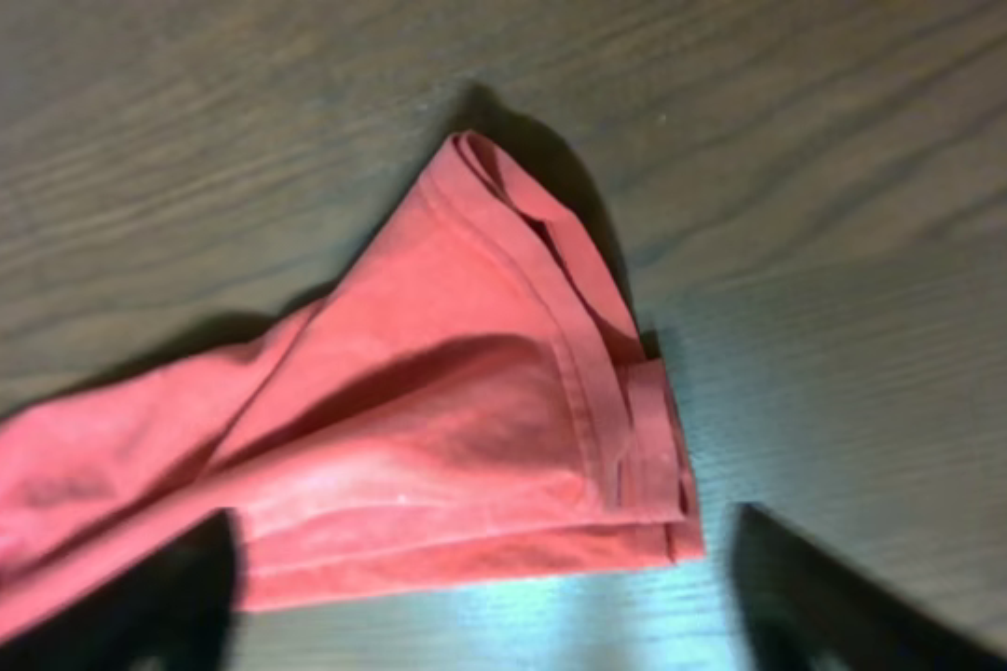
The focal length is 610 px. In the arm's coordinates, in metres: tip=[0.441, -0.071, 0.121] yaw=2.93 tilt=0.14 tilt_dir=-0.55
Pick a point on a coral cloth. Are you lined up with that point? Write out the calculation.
Coral cloth: at (431, 438)
Going straight down, the gripper lands at: (530, 300)
Offset right in the picture ≈ -0.032 m
Offset up in the picture ≈ -0.049 m
Picture right, in the arm's axes = (cos(yaw), sin(yaw)) = (cos(2.93), sin(2.93)) = (-0.978, 0.210)
Picture up, in the arm's axes = (-sin(yaw), cos(yaw)) = (-0.210, -0.978)
Move = offset right · picture right + offset up · picture up = -0.032 · (-0.978, 0.210) + (-0.049) · (-0.210, -0.978) = (0.042, 0.041) m
Target = tip + move = (0.441, -0.071) + (0.042, 0.041) = (0.483, -0.030) m
Distance to move = √(0.042² + 0.041²) = 0.059 m
Lined up (within 0.02 m)? 0.059 ≥ 0.02, so no
